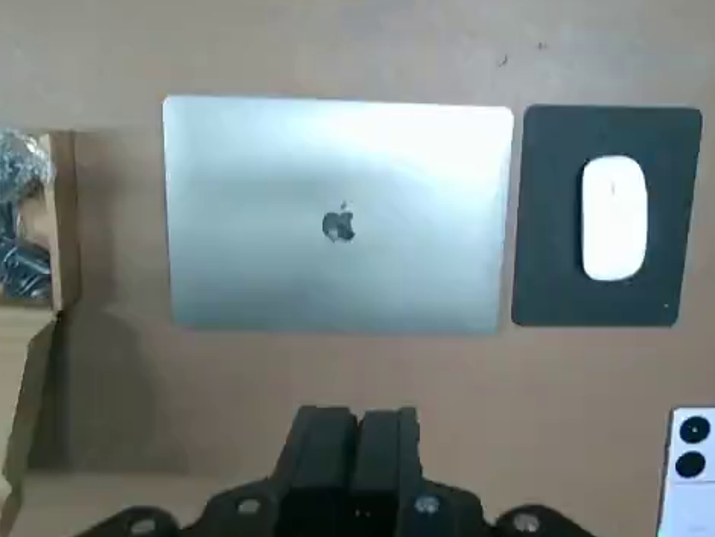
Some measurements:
What does the silver laptop measure lengthwise?
A: 31 cm
B: 17 cm
C: 100 cm
D: 55 cm
=> A
What distance is there between the silver laptop located at (323, 215) and the white mouse located at (613, 181)?
A: 26 cm
B: 42 cm
=> A
I'm wondering whether the white mouse is less wide than 2 cm.
A: No
B: Yes
=> A
How long is the white mouse?
A: 8 cm
B: 11 cm
C: 17 cm
D: 26 cm
=> B
